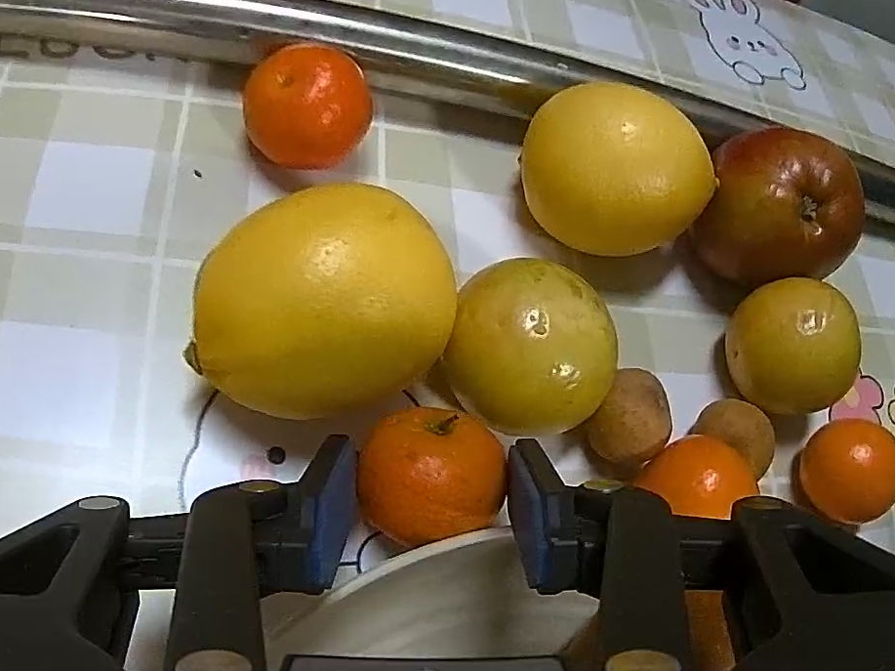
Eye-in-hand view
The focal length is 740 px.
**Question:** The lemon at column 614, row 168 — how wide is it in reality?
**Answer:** Around 6.2 centimetres across.

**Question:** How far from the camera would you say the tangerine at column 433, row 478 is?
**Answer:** It's about 15.7 centimetres away.

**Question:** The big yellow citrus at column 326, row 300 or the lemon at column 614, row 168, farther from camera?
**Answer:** It's the lemon.

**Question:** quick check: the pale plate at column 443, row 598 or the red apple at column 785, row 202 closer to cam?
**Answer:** The pale plate is closer.

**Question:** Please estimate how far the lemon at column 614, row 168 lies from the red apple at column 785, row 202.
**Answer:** Roughly 6.2 centimetres.

